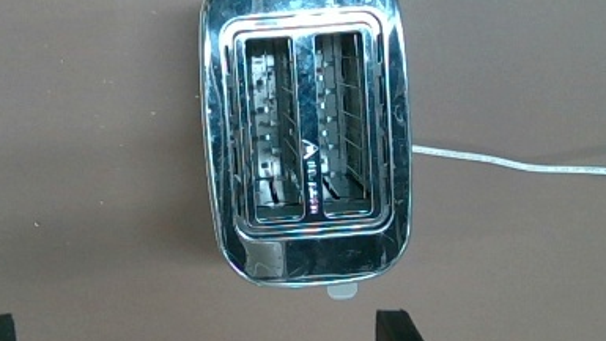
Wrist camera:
How far do you have to raise or lower the gripper, in its own frame, to point straight at the silver two-slot toaster? [mm]
Up: 39 millimetres.
The silver two-slot toaster is on the left or the right of the end effector?
Right.
Robot self-check: advance 500 millimetres in gripper direction; still short of the silver two-slot toaster? Yes or no?
No.
